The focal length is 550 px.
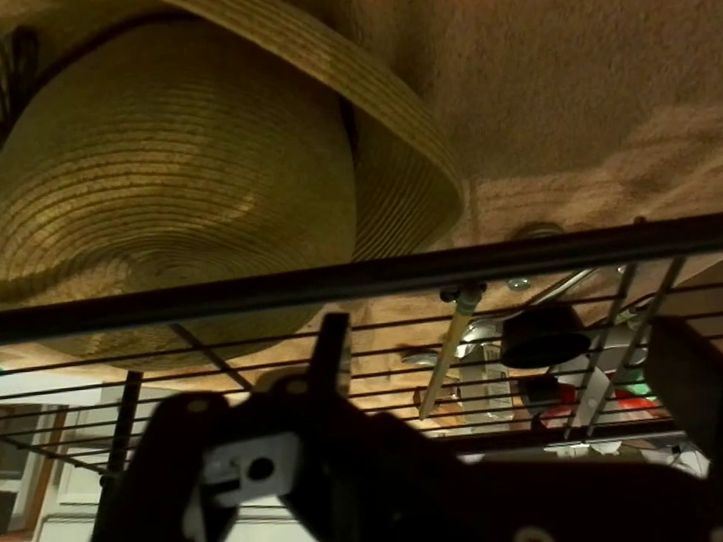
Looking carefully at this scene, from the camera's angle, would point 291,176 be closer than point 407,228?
Yes

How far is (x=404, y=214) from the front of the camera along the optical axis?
0.356 meters

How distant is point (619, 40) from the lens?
273 mm

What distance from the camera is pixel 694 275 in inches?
19.23

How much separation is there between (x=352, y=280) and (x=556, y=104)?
18.3 cm

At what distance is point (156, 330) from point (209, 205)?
0.090 meters

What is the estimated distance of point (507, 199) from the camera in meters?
0.385

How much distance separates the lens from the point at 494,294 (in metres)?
0.506

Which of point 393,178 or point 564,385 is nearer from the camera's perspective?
point 393,178

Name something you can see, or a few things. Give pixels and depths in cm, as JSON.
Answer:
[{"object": "black shelf", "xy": [397, 275], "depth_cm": 20.3}]

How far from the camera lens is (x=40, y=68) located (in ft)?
0.875

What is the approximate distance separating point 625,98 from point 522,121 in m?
0.058

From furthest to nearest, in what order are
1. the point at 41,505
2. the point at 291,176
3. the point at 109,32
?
the point at 41,505 > the point at 109,32 > the point at 291,176

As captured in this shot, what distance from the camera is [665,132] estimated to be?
328 mm

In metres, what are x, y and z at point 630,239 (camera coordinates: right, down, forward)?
(0.095, -0.011, 0.190)

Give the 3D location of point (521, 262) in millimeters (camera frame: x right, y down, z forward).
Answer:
(58, -3, 197)

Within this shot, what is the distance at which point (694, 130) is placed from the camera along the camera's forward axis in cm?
32.6

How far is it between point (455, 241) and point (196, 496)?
36.3 cm
